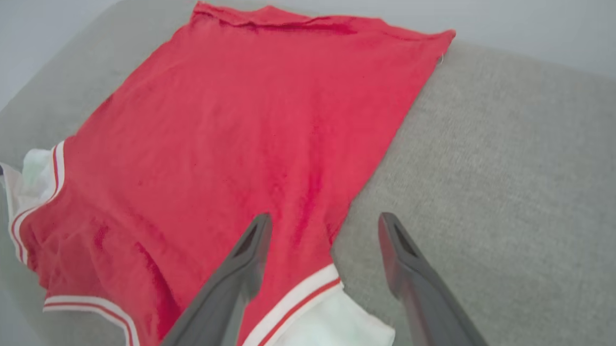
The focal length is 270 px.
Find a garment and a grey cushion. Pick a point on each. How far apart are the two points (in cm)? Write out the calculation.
Garment: pixel (241, 130), depth ≈ 26.6 cm
Grey cushion: pixel (517, 178), depth ≈ 20.5 cm
Difference in the image plane ≈ 23.7 cm
Depth difference = 26.6 − 20.5 = 6.1 cm
Total distance = √(difference in the image plane² + depth difference²) = √(23.7² + 6.1²) = 24.5 cm
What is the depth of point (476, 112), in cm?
23.8
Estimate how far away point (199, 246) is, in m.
0.225
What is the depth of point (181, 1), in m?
0.434
